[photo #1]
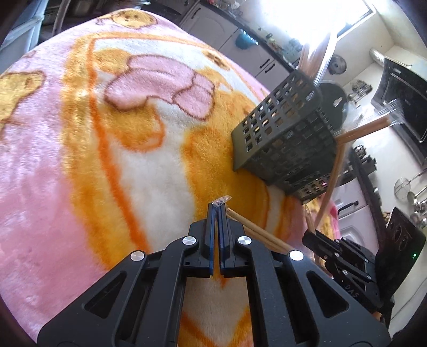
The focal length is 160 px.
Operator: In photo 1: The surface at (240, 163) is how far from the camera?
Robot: The surface at (240, 163) sits about 17.2 centimeters away.
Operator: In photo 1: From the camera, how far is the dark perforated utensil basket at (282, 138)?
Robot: Approximately 14.4 centimeters.
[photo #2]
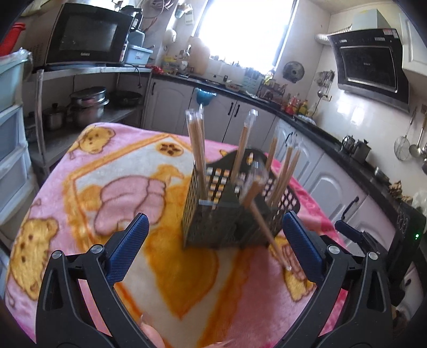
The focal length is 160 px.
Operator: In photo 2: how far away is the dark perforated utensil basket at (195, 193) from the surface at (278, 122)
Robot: It's about 143.2 centimeters.
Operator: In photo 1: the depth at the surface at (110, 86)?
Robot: 12.3 centimeters, roughly.
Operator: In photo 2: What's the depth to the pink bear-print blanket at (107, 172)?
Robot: It's roughly 32.6 centimeters from the lens.
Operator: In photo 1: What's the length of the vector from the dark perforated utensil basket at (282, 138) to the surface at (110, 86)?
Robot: Close to 17.5 centimeters.
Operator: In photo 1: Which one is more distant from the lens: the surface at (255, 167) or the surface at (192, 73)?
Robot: The surface at (192, 73) is the farther one.
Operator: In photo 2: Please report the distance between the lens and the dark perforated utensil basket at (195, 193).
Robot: It's about 21.6 centimeters away.
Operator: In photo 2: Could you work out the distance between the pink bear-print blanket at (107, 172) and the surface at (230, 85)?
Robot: ~167.2 centimeters
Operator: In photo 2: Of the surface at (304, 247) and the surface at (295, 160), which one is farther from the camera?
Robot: It would be the surface at (295, 160).
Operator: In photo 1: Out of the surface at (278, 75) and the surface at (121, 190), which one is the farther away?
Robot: That would be the surface at (278, 75).
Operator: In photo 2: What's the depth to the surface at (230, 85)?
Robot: It's roughly 163.9 centimeters from the lens.
